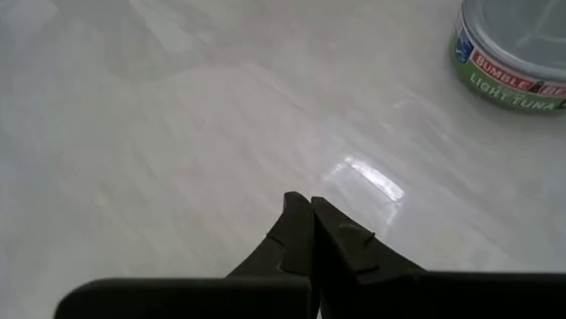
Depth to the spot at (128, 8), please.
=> 0.270 meters
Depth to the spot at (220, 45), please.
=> 0.234 meters
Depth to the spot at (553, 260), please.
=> 0.148 meters
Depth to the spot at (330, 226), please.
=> 0.082 meters
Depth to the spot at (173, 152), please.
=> 0.210 meters
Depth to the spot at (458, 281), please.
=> 0.036 meters
